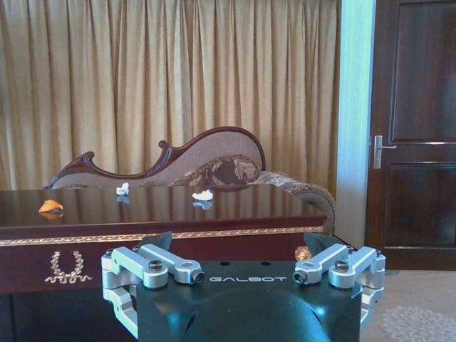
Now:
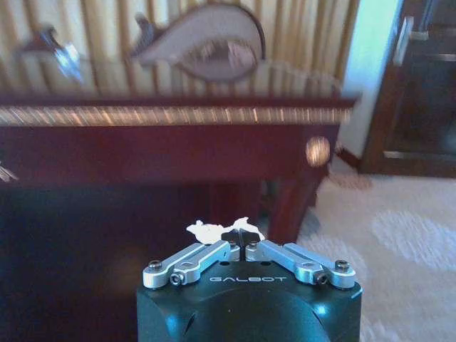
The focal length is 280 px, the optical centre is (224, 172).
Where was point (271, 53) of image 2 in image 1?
[270, 164]
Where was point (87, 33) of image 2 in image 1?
[116, 154]
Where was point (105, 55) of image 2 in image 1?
[129, 171]
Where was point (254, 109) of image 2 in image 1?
[256, 228]
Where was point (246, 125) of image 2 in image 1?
[251, 239]
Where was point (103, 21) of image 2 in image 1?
[130, 144]
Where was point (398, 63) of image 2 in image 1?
[378, 170]
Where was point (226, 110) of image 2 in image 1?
[237, 230]
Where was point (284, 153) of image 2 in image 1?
[280, 257]
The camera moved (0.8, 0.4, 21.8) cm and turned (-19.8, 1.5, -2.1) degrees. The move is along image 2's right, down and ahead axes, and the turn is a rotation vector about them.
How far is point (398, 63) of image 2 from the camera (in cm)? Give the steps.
Match in image 1: (378, 170)
Lens distortion: small
Corrected for the turn = (378, 170) rotated by (19.8, -1.5, 2.1) degrees = (379, 76)
Disparity in x = 379 - 398 = -19 px
Pixels from centre = 379 - 224 = 155 px
Depth = (focal length × move right - pixels from centre × move ahead) / disparity = (280 × 0.8 - 155 × 21.8) / (-19) = (224 - 3379) / (-19) = -3155 / (-19) = 166.1 cm
